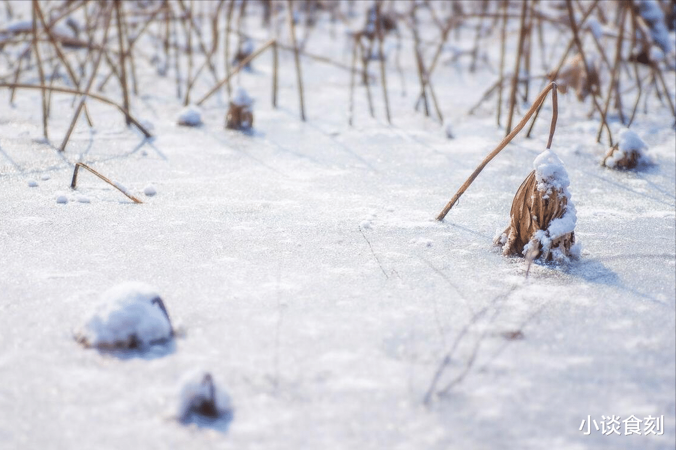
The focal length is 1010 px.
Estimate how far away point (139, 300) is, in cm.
149.6
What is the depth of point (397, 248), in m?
1.790
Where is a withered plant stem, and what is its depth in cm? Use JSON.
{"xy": [89, 82], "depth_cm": 246.5}
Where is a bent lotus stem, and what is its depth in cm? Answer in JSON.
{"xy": [507, 141], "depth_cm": 177.7}
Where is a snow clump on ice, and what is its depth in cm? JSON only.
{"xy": [127, 319], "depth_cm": 147.4}
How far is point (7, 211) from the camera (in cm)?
193.4
